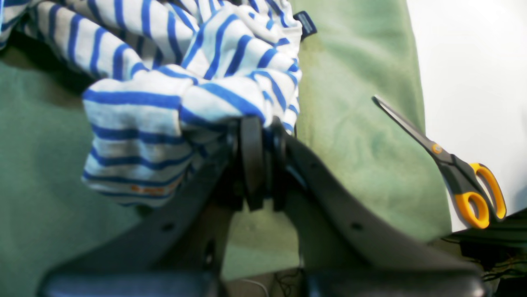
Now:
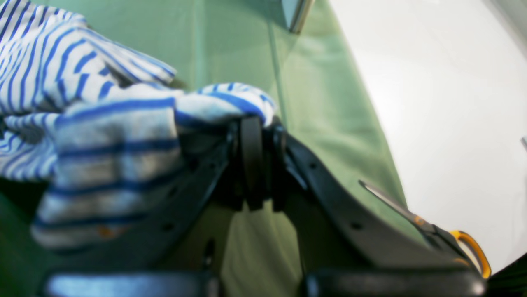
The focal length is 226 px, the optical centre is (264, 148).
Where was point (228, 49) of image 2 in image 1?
out of view
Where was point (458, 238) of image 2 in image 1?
[476, 171]
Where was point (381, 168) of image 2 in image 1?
[402, 83]
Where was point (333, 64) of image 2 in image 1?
out of view
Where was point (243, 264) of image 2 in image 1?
hidden
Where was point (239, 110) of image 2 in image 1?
moved
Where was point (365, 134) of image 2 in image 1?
[390, 39]
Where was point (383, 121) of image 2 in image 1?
[413, 27]
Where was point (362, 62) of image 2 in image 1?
out of view
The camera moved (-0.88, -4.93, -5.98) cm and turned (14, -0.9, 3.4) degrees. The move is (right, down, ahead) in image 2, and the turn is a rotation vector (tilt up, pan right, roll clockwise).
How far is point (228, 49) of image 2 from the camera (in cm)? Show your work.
Match in image 1: out of view, so can't triangulate
Depth: about 39.1 cm
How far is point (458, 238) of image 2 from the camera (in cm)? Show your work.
Match in image 1: (476, 171)
Lens distortion: small
Corrected for the turn = (476, 171) rotated by (-14, 0.9, -3.4) degrees = (497, 216)
Shift in x = 497 - 458 = 39 px
Pixels from centre = 497 - 264 = 233 px
Depth = (focal length * move right - pixels from centre * move ahead) / shift = (226 * (-0.88) - 233 * (-5.98)) / 39 = (-198.88 - (-1393.34)) / 39 = 1194.46 / 39 = 30.6 cm
